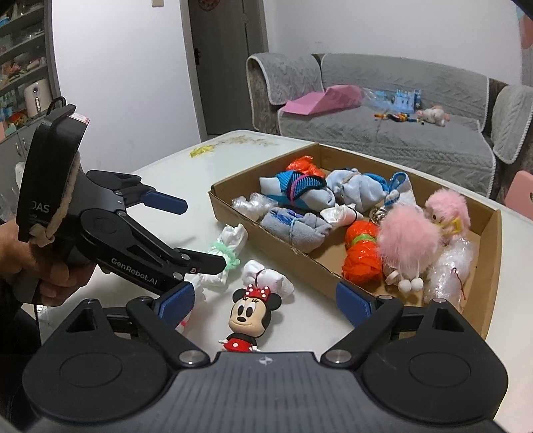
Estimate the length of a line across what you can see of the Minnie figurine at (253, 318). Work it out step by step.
Actual size ≈ 3.1 cm
Opposite edges: (231, 309), (268, 325)
Size in the image = √((268 − 231)² + (325 − 309)²) = 40 px
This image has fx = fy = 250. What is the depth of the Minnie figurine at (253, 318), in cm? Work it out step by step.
Distance from the camera = focal length × actual size / size in the image = 250 × 3.1 / 40 = 19.4 cm
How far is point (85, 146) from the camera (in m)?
1.07
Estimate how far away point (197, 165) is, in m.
0.51
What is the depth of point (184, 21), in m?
1.14
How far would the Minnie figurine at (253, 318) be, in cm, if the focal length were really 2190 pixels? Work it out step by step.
Distance from the camera = focal length × actual size / size in the image = 2190 × 3.1 / 40 = 169.7 cm
